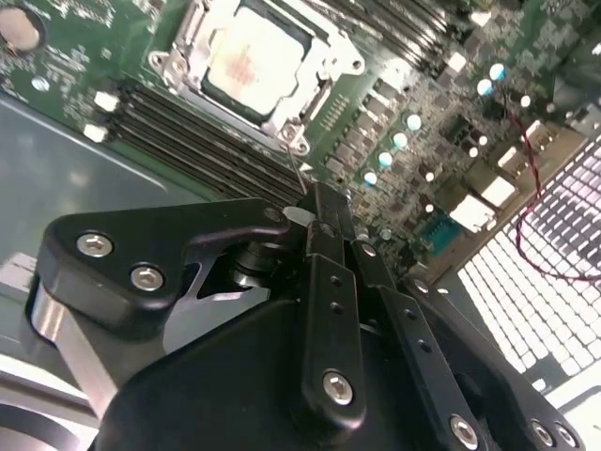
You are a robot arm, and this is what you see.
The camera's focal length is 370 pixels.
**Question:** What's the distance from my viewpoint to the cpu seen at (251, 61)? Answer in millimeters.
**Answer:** 199

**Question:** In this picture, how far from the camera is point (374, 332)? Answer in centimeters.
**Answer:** 9.2

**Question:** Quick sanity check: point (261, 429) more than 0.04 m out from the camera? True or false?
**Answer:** true

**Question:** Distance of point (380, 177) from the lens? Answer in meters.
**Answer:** 0.240

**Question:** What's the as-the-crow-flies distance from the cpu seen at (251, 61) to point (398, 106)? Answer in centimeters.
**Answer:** 8.9

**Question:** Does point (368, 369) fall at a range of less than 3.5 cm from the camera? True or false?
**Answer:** false

